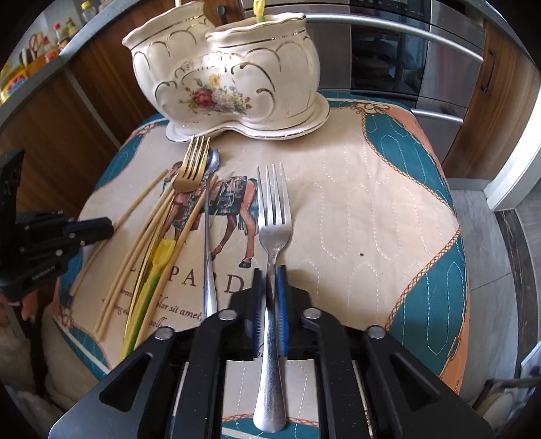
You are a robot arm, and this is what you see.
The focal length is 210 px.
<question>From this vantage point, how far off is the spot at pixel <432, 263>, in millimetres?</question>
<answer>Close to 109 millimetres.</answer>
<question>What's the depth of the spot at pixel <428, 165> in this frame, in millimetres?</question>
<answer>The depth is 147 millimetres.</answer>
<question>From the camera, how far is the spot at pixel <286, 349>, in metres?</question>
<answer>The depth is 0.065 metres.</answer>
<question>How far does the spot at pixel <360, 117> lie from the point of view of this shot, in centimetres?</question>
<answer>It's about 18.9 centimetres away.</answer>
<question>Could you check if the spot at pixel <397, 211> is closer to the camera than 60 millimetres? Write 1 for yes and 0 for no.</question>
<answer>0</answer>
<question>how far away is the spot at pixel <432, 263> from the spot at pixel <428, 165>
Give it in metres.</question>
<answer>They're about 0.097 metres apart.</answer>
